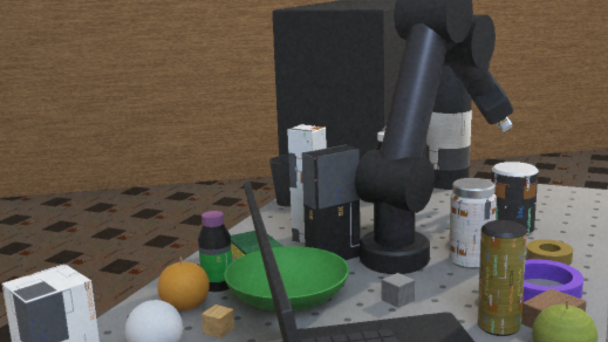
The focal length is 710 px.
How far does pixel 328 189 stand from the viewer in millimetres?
1044

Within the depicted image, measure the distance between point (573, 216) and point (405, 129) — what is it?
422 mm

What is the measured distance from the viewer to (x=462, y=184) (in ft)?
3.386

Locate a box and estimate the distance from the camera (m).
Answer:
(332, 200), 1.052 m

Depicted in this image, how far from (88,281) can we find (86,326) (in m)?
0.050

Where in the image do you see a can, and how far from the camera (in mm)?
(516,192), 1134 mm

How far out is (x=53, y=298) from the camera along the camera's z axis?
733 millimetres

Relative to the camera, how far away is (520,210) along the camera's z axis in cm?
114.2

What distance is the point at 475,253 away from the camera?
1.031m

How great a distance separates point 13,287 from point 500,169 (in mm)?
757

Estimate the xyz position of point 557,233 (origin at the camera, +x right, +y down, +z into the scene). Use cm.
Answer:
(42.1, 10.4, 116.7)

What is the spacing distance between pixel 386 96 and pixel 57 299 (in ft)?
4.679

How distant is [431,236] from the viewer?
117.7cm

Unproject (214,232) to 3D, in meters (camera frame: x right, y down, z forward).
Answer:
(-0.123, 0.085, 0.983)

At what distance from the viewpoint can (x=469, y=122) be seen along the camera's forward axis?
139.4cm

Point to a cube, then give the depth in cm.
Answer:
[397,289], 92.7 cm

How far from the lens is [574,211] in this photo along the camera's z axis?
4.157 feet
